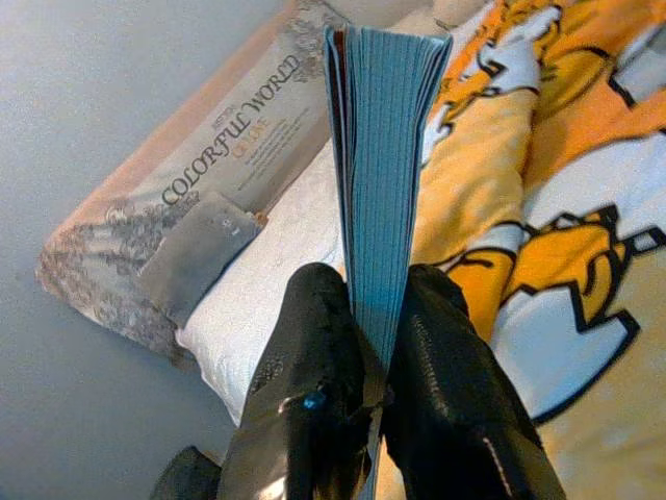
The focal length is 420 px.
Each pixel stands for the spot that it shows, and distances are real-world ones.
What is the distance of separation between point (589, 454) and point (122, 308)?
137.3 centimetres

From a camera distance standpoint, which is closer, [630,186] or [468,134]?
[630,186]

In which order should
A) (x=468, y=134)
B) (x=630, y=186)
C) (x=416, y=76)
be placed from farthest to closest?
(x=468, y=134) → (x=630, y=186) → (x=416, y=76)

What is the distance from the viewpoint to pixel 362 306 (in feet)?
0.253

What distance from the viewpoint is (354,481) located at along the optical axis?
6.8 centimetres

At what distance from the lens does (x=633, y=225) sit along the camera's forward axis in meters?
0.266

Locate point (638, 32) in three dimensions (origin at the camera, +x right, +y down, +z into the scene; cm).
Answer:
(30.8, -21.6, 43.0)

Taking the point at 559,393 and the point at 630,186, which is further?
the point at 630,186

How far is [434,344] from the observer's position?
0.068 m

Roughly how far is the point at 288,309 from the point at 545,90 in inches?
19.22

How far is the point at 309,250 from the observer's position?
0.825 metres

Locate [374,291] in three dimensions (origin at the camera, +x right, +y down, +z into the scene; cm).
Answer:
(0.7, 0.8, 7.7)

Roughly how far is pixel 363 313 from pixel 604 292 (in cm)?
23.6

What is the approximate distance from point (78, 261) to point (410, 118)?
61.52 inches

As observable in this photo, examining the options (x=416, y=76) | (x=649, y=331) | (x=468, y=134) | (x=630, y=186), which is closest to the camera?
(x=416, y=76)

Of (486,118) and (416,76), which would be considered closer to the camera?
(416,76)

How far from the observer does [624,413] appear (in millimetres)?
204

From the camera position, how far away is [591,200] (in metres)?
0.309

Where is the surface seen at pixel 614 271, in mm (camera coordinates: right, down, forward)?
(170, 15, 256)

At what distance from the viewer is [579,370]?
0.234m

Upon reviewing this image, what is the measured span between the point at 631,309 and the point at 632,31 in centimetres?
35.8

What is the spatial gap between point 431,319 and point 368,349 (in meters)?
0.013

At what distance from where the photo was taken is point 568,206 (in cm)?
32.3
